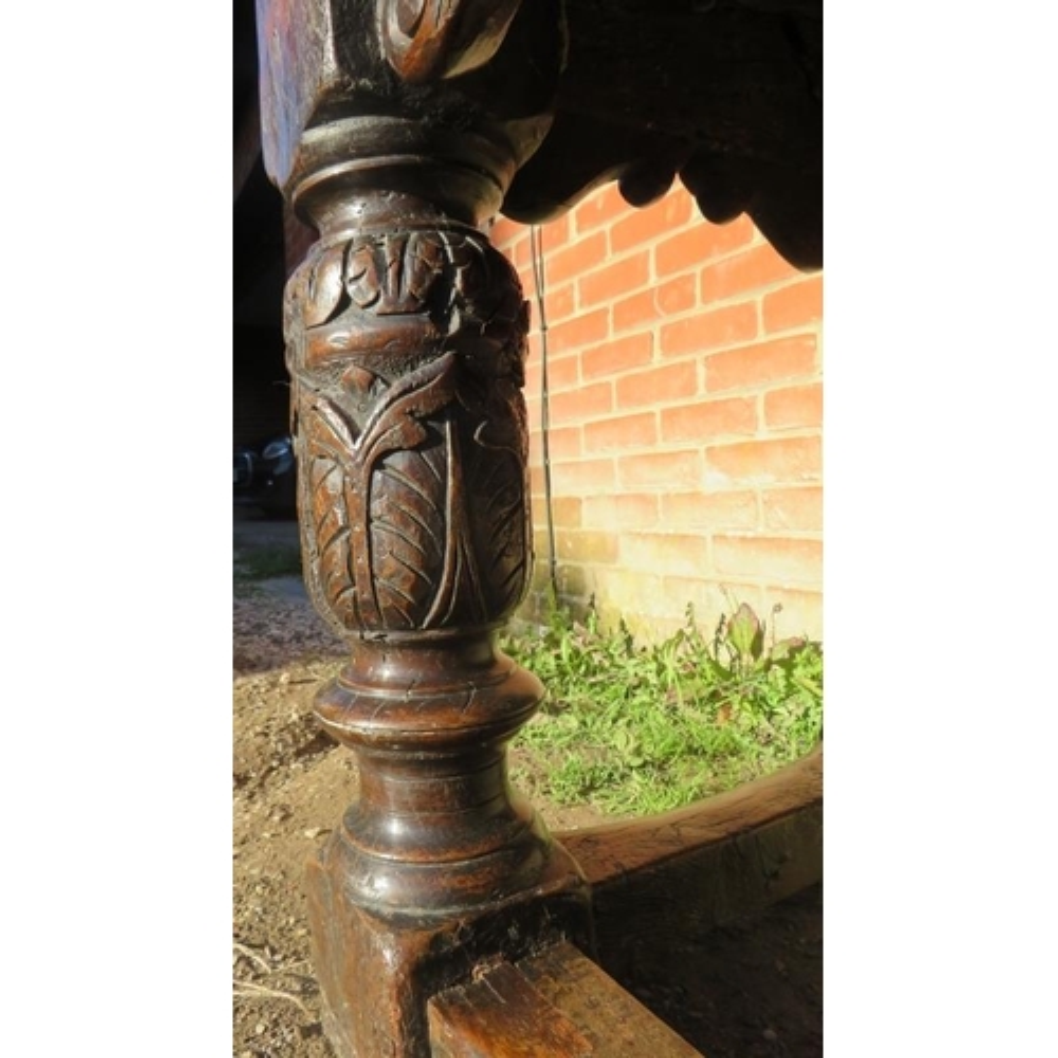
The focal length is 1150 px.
nearer item, the brick at (760, 362) vs the thin hanging wire at (542, 390) ... the brick
